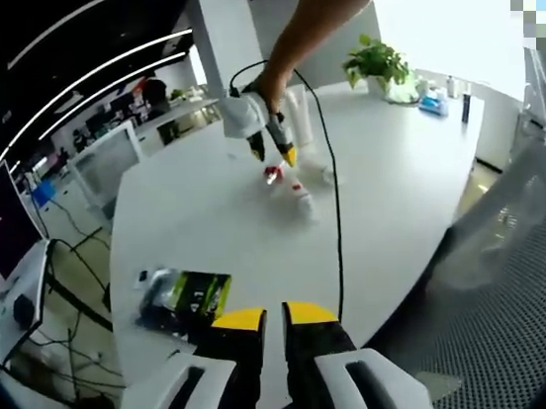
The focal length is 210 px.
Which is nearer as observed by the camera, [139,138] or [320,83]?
[139,138]

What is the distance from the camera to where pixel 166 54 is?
13.101 feet

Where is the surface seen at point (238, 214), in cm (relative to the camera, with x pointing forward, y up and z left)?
(39.9, -2.0, 6.5)

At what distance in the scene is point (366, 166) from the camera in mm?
434

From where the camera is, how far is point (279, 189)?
1.430ft

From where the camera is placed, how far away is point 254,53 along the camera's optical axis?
2.47m

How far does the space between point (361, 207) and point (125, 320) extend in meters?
0.45

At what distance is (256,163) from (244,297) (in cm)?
37.4

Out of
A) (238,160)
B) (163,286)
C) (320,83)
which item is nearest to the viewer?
(163,286)

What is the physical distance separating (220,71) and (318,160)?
102.80 inches

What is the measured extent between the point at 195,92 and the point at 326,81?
3.22 metres

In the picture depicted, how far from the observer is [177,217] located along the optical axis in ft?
1.45

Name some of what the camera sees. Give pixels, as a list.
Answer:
- bare forearm (316, 26)

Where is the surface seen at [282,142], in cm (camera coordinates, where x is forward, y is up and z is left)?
(39.1, 11.9, -1.8)

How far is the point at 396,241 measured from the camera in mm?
269

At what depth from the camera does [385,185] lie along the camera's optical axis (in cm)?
37.1

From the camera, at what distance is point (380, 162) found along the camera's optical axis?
0.44 metres
